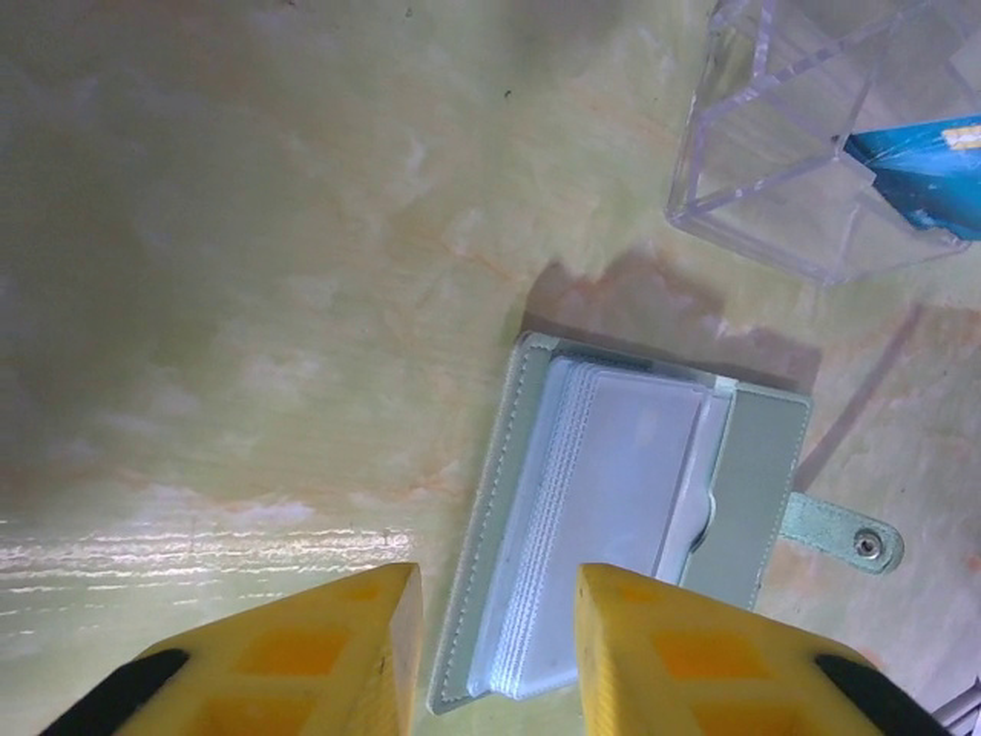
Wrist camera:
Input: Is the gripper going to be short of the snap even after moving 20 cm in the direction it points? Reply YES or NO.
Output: NO
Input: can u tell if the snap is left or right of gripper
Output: Right
